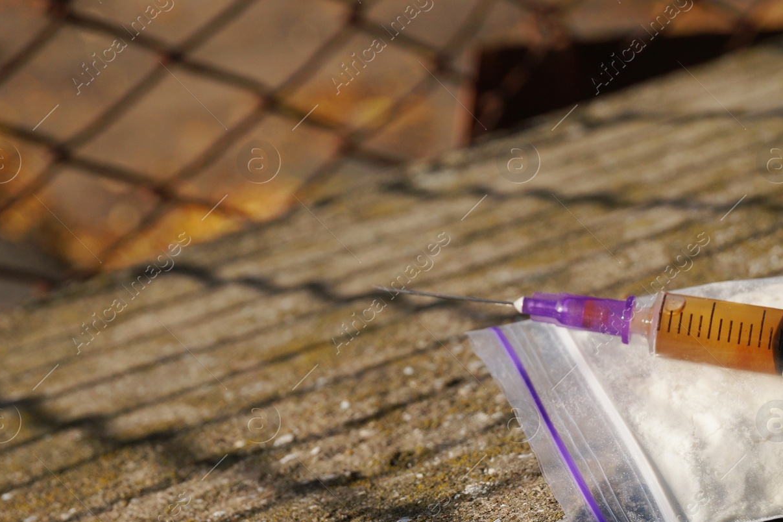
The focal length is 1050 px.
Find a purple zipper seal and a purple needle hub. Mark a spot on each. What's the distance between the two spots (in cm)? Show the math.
Purple zipper seal: pixel (558, 441), depth: about 17.5 cm
Purple needle hub: pixel (582, 313), depth: about 18.6 cm
Difference across the image: about 2.2 cm
Depth difference = 18.6 - 17.5 = 1.1 cm
Distance = sqrt(difference across the image^2 + depth difference^2) = sqrt(2.2^2 + 1.1^2) = 2.5 cm
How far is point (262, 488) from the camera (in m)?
0.20
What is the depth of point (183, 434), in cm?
22.6
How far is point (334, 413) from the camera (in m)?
0.22
